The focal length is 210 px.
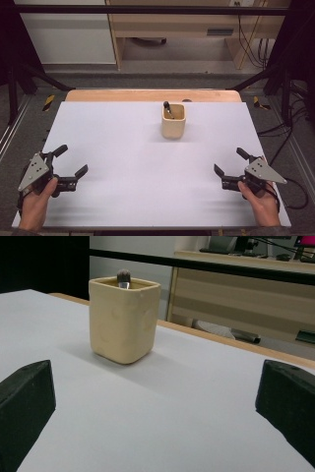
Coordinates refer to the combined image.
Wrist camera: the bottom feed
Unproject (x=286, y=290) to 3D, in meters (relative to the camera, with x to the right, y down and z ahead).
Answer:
(0.688, -0.340, 1.210)

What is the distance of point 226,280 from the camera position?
4.371ft

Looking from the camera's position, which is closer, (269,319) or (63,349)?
(63,349)

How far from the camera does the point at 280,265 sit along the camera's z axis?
3.817 ft

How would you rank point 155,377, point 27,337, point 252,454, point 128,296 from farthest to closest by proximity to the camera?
point 27,337, point 155,377, point 128,296, point 252,454

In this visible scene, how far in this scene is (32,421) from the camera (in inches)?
2.67

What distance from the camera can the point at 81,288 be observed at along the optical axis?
59.58 inches

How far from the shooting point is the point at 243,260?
1.209 metres

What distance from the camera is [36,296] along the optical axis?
1.901 ft

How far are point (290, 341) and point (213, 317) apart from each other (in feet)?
1.494

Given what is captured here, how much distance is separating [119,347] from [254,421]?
180 mm

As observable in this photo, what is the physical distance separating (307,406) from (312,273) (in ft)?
3.508

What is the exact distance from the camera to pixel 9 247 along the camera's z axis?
0.992 metres

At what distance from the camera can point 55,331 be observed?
38.4cm

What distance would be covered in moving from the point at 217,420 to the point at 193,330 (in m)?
0.323

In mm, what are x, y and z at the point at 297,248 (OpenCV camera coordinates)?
(940, -714, 1533)

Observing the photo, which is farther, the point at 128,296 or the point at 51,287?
the point at 51,287
